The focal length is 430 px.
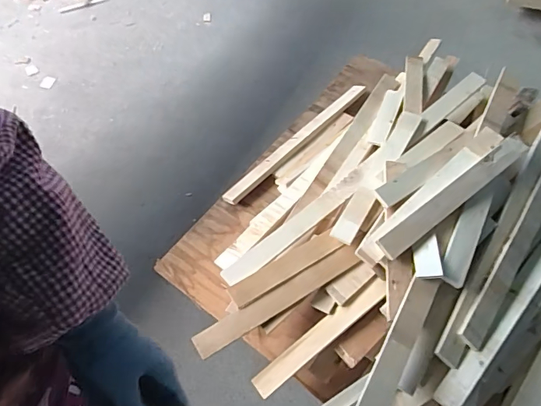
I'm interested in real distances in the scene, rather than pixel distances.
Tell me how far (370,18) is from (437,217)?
3.973 feet

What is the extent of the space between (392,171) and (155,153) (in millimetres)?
841

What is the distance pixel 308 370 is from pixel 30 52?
60.63 inches

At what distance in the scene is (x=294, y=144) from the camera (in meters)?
1.289

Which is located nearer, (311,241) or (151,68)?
(311,241)

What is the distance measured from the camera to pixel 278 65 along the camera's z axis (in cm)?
170.7

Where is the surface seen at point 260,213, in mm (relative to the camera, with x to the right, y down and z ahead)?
(-26, 26, 1129)

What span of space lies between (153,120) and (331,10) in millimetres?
927

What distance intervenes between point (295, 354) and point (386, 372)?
0.189 metres

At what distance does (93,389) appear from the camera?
0.306 meters

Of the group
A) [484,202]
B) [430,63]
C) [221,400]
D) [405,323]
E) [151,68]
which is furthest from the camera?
[151,68]

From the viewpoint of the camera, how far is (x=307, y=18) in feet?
6.015

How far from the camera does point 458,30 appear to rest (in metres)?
1.755

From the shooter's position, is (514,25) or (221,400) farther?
(514,25)

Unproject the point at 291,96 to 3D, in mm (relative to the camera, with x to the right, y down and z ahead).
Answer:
(78, -396, 1612)

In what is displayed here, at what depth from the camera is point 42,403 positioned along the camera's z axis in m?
0.337

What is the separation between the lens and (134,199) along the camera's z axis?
1392 mm

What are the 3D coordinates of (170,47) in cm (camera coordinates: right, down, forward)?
(-38.5, -59.8, 168.0)

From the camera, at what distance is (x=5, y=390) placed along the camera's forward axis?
0.299 metres

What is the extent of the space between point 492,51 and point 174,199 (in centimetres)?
139.6

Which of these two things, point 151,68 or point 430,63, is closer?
point 430,63

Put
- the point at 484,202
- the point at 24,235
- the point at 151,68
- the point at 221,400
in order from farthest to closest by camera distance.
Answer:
the point at 151,68 → the point at 221,400 → the point at 484,202 → the point at 24,235

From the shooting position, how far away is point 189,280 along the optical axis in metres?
1.065
